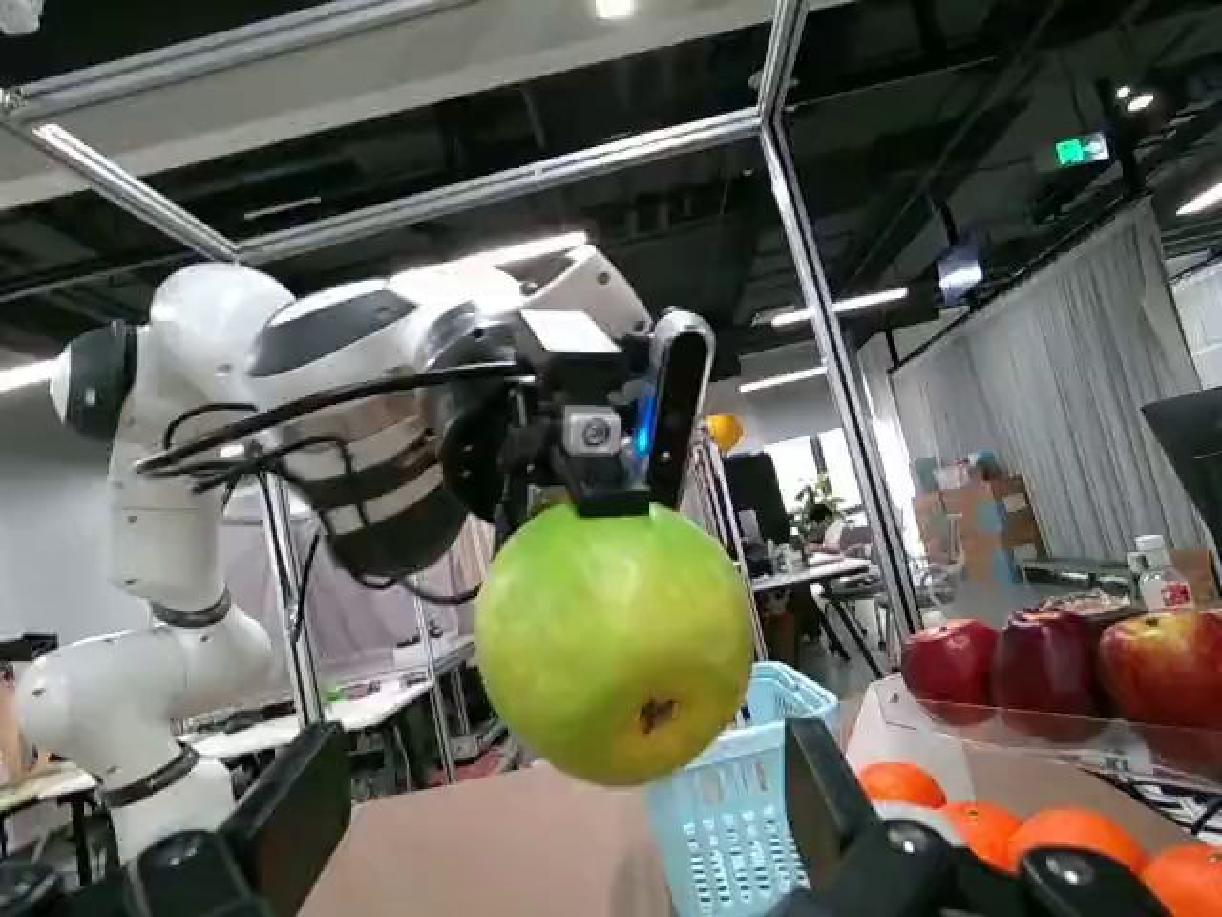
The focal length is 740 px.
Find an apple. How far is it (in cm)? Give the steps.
Pixel: (948, 658)
Edge pixels: (944, 720), (951, 619)
Size in pixels = √((951 − 944)² + (720 − 619)²) = 101 px
Physical size ≈ 7.6 cm
Depth = focal length × physical size / size in pixels = 740 × 7.6 / 101 = 55.7 cm
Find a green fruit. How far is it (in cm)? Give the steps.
Pixel: (613, 625)
Edge pixels: (478, 644), (751, 644)
Size in pixels = 751 − 478 = 273 px
Physical size ≈ 7.6 cm
Depth = focal length × physical size / size in pixels = 740 × 7.6 / 273 = 20.6 cm
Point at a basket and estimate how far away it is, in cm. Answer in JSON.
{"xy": [732, 864], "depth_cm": 69.0}
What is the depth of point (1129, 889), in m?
0.086
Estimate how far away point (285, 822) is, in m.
0.111
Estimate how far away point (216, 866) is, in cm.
9.2
